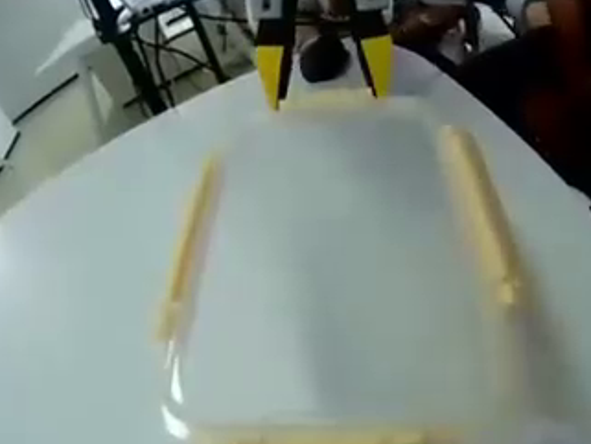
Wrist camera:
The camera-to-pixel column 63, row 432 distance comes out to 26 centimetres.
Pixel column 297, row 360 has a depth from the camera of 19 centimetres.
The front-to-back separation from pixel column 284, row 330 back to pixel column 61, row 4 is 306 centimetres.
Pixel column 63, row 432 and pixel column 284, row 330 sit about 25 centimetres from each other.
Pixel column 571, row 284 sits 22 centimetres from the camera.
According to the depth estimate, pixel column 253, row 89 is 52 centimetres from the camera.
